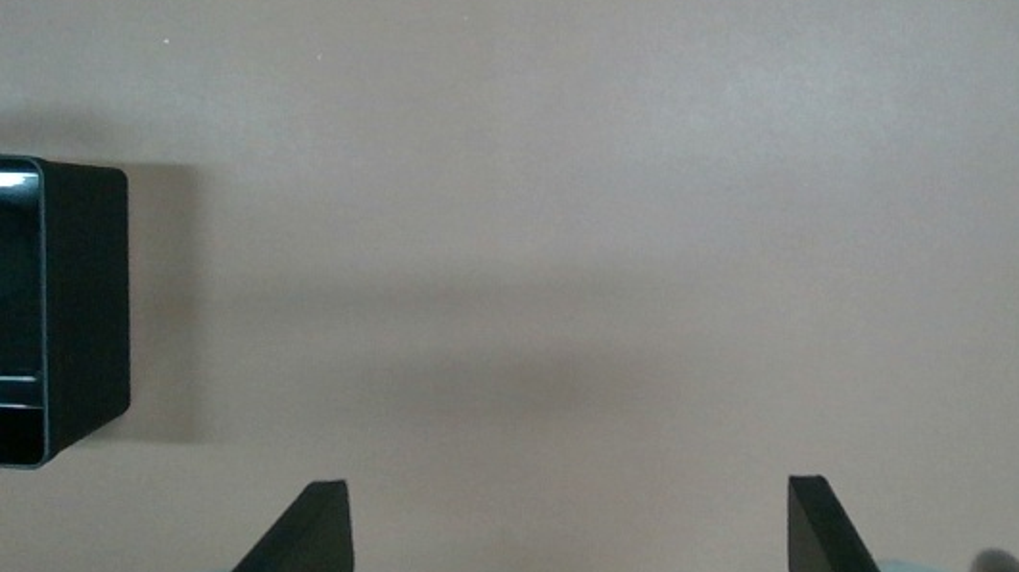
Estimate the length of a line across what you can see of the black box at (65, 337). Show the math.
Physical span ≈ 22.3 cm
Endpoints: (65, 164), (65, 446)
Apparent span = 446 - 164 = 282 px
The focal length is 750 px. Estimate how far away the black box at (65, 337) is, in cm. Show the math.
Depth = focal length * physical span / apparent span = 750 * 22.3 / 282 = 59.3 cm
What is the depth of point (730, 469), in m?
0.64
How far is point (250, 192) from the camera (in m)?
0.65
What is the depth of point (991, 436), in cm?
62.1
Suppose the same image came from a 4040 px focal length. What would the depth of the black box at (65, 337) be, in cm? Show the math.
Depth = focal length * physical span / apparent span = 4040 * 22.3 / 282 = 319.5 cm
